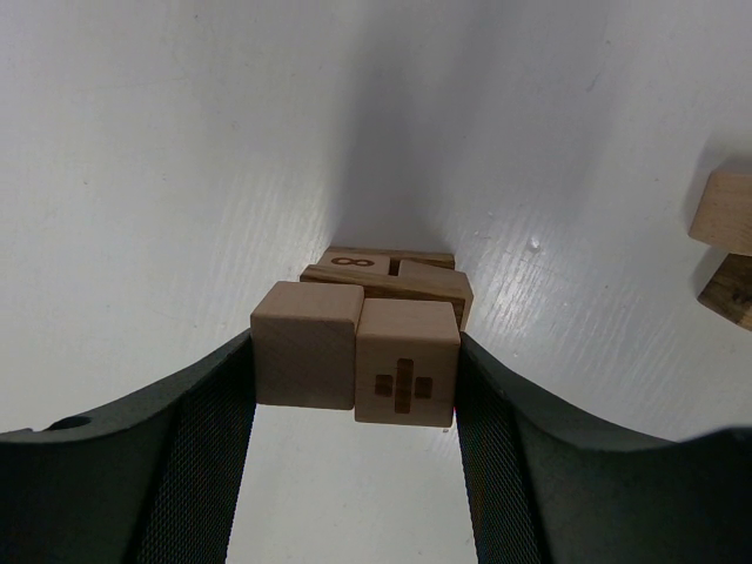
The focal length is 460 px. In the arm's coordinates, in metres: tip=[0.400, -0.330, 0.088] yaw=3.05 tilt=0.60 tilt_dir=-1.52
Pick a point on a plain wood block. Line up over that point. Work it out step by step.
Plain wood block: at (722, 223)
Spot straight below the gripper: (356, 339)
Offset right in the picture ≈ 0.142 m
Offset up in the picture ≈ 0.032 m
Picture right, in the arm's axes = (cos(yaw), sin(yaw)) = (cos(3.05), sin(3.05)) = (-0.996, 0.091)
Picture up, in the arm's axes = (-sin(yaw), cos(yaw)) = (-0.091, -0.996)
Move = offset right · picture right + offset up · picture up = 0.142 · (-0.996, 0.091) + 0.032 · (-0.091, -0.996) = (-0.144, -0.019) m
Target = tip + move = (0.400, -0.330) + (-0.144, -0.019) = (0.256, -0.349) m
Length of the move = √((-0.144)² + (-0.019)²) = 0.145 m
Lined up before the move (within 0.02 m)? 0.145 ≥ 0.02, so no
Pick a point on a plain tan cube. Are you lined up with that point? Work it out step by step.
Plain tan cube: at (303, 323)
Spot straight below the gripper: (356, 339)
Offset right in the picture ≈ -0.013 m
Offset up in the picture ≈ 0.012 m
Picture right, in the arm's axes = (cos(yaw), sin(yaw)) = (cos(3.05), sin(3.05)) = (-0.996, 0.091)
Picture up, in the arm's axes = (-sin(yaw), cos(yaw)) = (-0.091, -0.996)
Move = offset right · picture right + offset up · picture up = -0.013 · (-0.996, 0.091) + 0.012 · (-0.091, -0.996) = (0.012, -0.013) m
Target = tip + move = (0.400, -0.330) + (0.012, -0.013) = (0.412, -0.343) m
Length of the move = √(0.012² + (-0.013)²) = 0.018 m
Lined up (within 0.02 m)? 0.018 < 0.02, so yes
